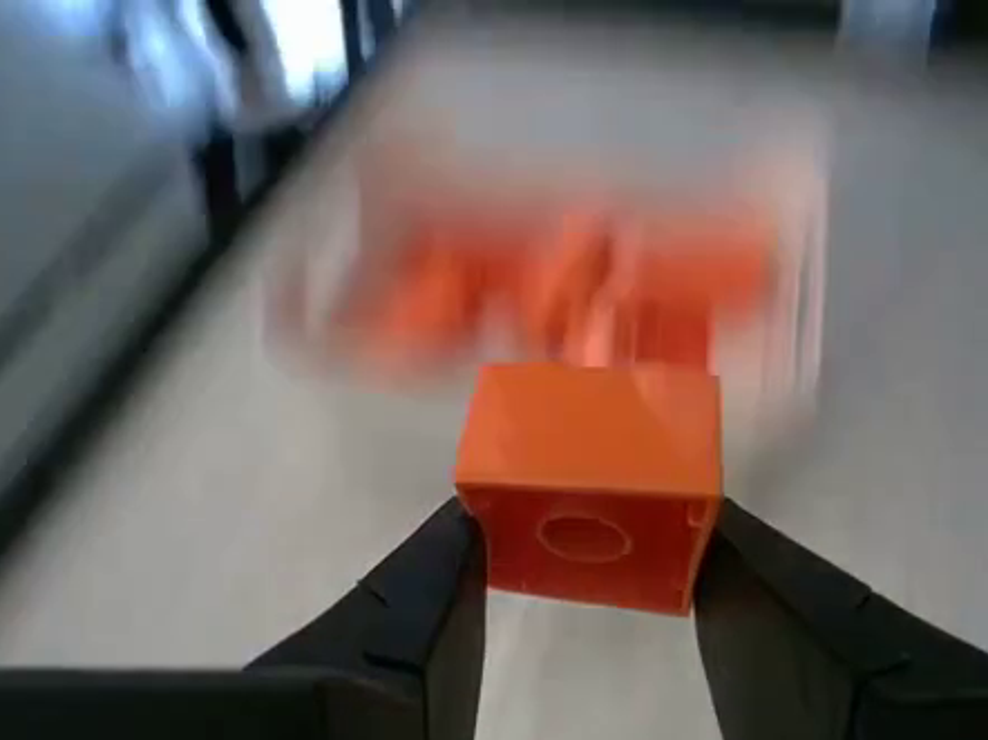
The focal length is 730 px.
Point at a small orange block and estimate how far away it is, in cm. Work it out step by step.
Position in the image: (589, 450)
Opposite edges: (457, 463), (721, 496)
Size in the image = sqrt((721 - 457)^2 + (496 - 463)^2) = 266 px
Actual size: about 3.2 cm
Depth = focal length * actual size / size in the image = 730 * 3.2 / 266 = 8.8 cm
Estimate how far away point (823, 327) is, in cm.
32.5
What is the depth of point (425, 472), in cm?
31.4
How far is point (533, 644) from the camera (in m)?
0.270
